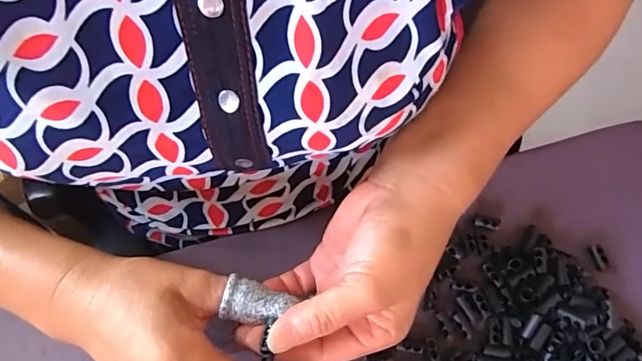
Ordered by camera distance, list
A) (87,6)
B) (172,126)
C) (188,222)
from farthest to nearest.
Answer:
1. (188,222)
2. (172,126)
3. (87,6)

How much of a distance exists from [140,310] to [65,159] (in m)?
0.086

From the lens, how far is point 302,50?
0.686ft

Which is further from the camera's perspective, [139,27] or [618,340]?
[618,340]

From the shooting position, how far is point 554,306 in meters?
0.297

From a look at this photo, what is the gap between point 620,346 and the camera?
0.952 ft

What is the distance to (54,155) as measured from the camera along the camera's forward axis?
22.9cm

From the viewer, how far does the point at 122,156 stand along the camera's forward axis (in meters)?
0.237

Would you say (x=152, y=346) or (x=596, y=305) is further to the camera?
(x=596, y=305)

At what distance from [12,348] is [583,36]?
420mm

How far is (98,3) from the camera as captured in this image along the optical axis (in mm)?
195

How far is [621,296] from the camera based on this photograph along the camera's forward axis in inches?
12.53

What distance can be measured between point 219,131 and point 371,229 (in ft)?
0.299

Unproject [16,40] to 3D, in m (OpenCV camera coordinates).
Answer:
(-0.127, -0.058, 0.195)

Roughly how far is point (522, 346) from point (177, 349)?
0.730 ft

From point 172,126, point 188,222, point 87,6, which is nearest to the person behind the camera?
point 87,6

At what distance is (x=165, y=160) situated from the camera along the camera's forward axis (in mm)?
243

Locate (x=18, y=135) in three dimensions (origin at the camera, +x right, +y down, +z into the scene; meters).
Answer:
(-0.145, -0.021, 0.220)

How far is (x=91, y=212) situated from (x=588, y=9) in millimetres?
416

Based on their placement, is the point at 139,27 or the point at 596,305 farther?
the point at 596,305

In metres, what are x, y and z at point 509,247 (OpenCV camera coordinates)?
(0.132, 0.048, 0.323)

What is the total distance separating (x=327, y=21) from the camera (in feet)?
0.660

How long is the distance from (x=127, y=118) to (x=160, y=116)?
1.5cm
